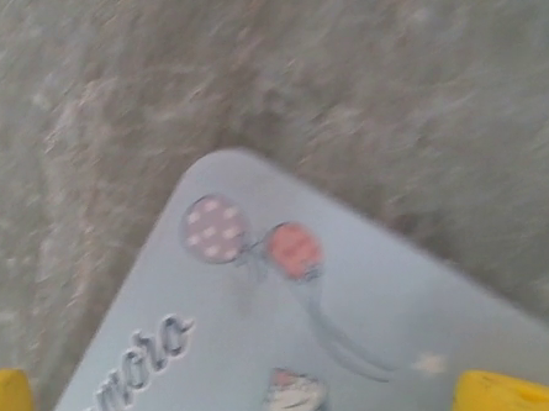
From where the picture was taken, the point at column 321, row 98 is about 0.187 m away.
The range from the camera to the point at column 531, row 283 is 0.164 m.
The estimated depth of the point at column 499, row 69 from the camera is 0.171 m.
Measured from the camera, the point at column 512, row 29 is 0.171 m away.
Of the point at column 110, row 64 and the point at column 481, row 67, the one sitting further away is the point at column 110, row 64.
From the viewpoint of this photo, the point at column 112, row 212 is 0.209 m away.
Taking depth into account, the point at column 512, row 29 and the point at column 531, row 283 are 0.087 m apart.
